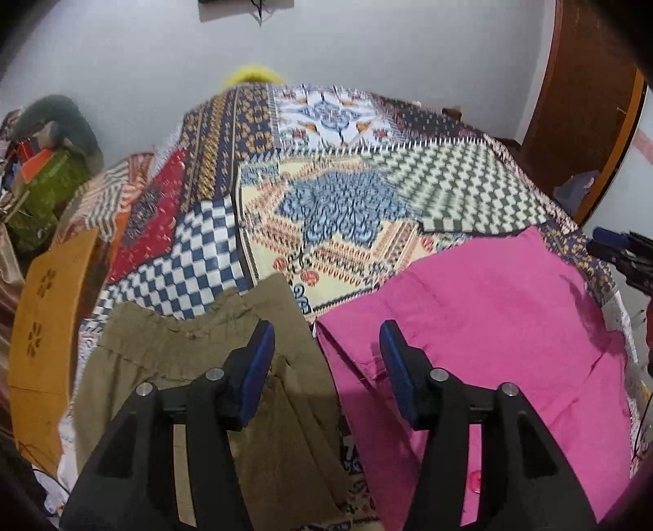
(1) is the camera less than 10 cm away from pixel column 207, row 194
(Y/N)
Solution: N
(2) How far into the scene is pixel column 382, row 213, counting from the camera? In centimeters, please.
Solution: 22.8 cm, roughly.
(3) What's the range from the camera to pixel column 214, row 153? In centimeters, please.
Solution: It's 31.3 cm away.
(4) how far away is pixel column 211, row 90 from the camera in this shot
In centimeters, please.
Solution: It's 88.1 cm away.
